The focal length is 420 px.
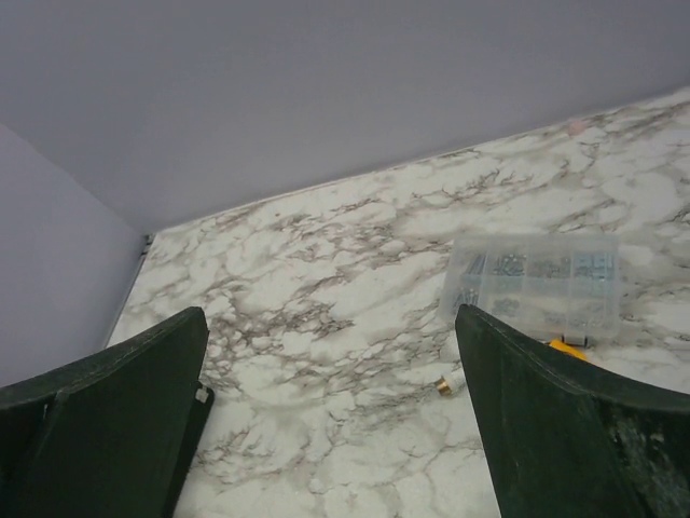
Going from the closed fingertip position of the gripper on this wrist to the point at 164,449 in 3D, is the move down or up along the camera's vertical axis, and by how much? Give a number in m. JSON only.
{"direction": "down", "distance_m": 0.032}

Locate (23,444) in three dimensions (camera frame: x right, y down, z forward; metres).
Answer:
(-0.051, 0.029, 0.066)

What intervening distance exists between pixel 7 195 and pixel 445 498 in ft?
2.98

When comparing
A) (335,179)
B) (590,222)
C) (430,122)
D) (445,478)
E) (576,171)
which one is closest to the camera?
(445,478)

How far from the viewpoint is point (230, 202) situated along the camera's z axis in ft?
3.12

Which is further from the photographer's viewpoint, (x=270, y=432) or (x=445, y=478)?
(x=270, y=432)

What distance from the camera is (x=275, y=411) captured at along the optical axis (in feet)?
2.00

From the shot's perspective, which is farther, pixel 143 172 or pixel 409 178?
pixel 143 172

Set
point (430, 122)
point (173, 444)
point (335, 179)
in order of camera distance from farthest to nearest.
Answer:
1. point (335, 179)
2. point (430, 122)
3. point (173, 444)

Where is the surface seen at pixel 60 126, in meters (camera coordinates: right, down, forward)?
(-0.548, -0.257, 0.799)

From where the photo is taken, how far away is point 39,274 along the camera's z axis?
821mm

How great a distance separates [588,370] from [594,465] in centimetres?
2.5

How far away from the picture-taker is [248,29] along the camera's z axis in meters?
0.62

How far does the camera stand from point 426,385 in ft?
1.78

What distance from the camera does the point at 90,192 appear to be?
3.115 ft

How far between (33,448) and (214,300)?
761mm

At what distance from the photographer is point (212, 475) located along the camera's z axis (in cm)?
59.0

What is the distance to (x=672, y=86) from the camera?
0.65 metres

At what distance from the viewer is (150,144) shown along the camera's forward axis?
2.699ft

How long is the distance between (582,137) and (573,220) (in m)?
0.17

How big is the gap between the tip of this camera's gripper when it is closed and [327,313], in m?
0.53

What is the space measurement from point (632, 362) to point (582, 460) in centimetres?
48.5

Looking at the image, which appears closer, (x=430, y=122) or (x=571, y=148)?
(x=571, y=148)

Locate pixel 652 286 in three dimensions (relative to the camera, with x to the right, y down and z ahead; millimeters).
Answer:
(364, 30, 499)

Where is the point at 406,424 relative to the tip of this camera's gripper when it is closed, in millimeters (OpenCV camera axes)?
(79, 183, 374)

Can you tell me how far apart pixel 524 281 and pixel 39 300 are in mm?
870

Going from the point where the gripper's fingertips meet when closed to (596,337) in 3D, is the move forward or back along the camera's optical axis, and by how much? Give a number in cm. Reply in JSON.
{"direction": "forward", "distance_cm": 31.5}
